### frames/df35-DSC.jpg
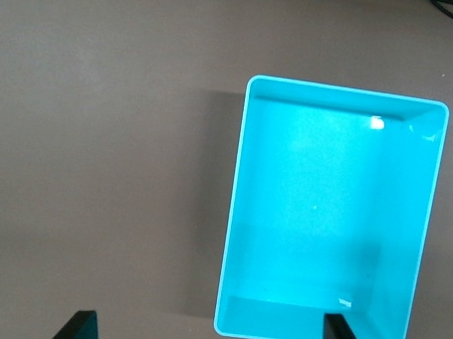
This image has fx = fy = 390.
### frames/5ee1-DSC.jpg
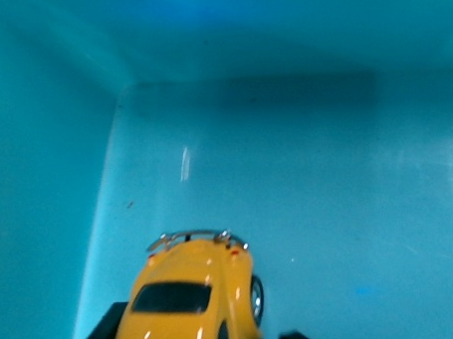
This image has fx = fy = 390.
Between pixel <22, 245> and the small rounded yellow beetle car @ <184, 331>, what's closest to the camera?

The small rounded yellow beetle car @ <184, 331>.

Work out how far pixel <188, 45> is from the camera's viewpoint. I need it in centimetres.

~15.4 cm.

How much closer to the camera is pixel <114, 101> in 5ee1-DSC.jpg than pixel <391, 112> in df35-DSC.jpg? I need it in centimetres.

34.3 cm.

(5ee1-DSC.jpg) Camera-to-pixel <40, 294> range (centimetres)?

~14.6 cm.

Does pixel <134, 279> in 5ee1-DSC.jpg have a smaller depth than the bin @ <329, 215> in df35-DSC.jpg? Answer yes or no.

Yes.

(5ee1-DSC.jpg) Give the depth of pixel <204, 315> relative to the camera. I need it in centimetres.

~10.3 cm.

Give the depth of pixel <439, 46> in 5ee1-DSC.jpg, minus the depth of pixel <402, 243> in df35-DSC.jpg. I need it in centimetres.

-38.0 cm.

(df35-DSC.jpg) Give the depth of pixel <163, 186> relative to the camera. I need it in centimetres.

~56.3 cm.

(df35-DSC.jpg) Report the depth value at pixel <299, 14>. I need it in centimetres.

~54.3 cm.

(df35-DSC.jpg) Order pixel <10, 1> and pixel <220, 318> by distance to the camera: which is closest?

Pixel <220, 318>.

